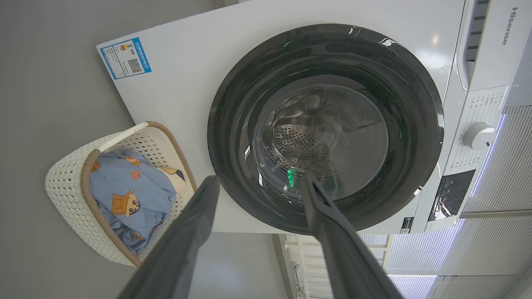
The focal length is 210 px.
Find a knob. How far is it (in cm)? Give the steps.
Location: (478, 136)
Edges: (472, 149), (486, 123)
Size in pixels = sqrt((486 - 472)^2 + (149 - 123)^2) = 30 px
Physical size: about 5.3 cm
Distance = focal length * physical size / size in pixels = 210 * 5.3 / 30 = 37.1 cm
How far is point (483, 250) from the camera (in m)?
1.583
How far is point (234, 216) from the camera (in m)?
0.604
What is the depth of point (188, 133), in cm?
47.7
